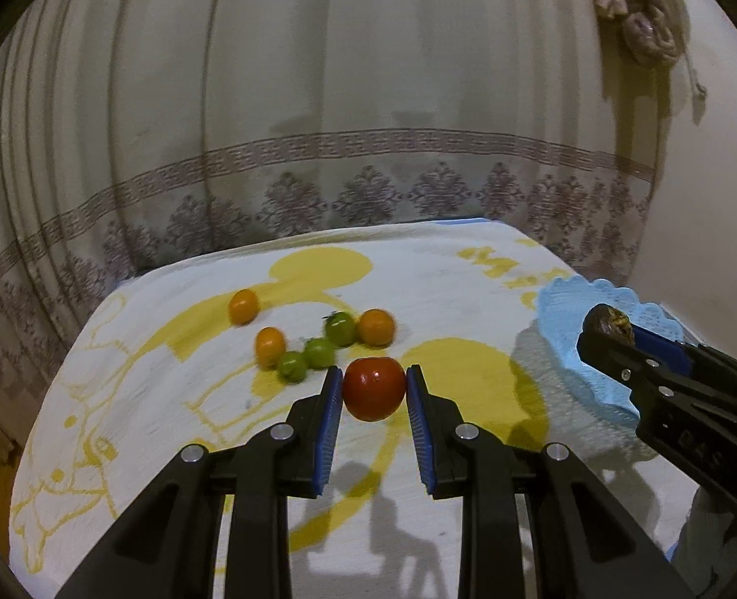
(1) What's the camera's distance to the cloth near (157, 415) in cm? Roughly is fine.
Solution: 22 cm
(2) Calculate the distance from the cloth near (157, 415) to the red tomato near (374, 388). (in cm) Roughly is fine.
Solution: 25 cm
(3) Which has the larger depth value, the pale curtain near (378, 97) or the red tomato near (374, 388)?
Solution: The pale curtain
(4) If you stretched a string from point (500, 106) straight to the pale curtain near (378, 97), how long would it be in cm? Roughly is fine.
Solution: 27 cm
(5) Along the viewing direction, how far away is point (196, 197) in cm? Roughly is fine.
Solution: 48 cm
